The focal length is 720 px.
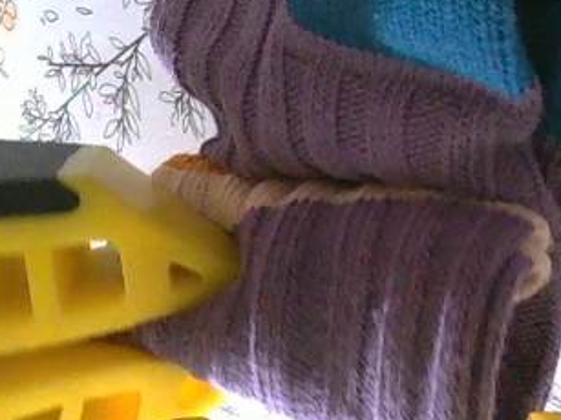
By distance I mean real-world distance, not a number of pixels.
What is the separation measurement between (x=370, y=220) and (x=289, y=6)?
3.8 cm

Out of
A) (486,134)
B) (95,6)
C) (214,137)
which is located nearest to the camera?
(486,134)

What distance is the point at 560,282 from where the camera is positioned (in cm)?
10.6

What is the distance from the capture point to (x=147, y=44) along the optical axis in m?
0.167

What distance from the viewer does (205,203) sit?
135mm

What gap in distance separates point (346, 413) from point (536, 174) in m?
0.045

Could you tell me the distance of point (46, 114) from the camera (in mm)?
203

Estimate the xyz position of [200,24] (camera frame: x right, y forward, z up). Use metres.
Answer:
(-0.015, 0.137, 0.036)

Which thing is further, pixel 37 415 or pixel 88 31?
pixel 88 31

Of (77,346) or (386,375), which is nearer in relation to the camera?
(386,375)

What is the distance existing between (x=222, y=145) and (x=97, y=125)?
60mm

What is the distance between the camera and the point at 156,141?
176mm

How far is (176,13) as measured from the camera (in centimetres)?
14.0

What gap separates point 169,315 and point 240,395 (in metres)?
0.018

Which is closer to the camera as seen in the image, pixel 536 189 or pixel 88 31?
pixel 536 189

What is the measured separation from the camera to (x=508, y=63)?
3.41 inches

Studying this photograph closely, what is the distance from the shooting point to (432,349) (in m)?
0.097

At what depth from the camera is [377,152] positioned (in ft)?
0.355

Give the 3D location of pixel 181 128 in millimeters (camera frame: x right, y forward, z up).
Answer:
(-22, 168, 19)

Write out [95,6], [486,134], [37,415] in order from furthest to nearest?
[95,6], [37,415], [486,134]

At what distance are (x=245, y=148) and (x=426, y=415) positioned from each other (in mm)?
58

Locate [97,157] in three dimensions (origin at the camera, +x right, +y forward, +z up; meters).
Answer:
(-0.030, 0.122, 0.009)

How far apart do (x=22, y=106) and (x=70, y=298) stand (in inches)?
4.42
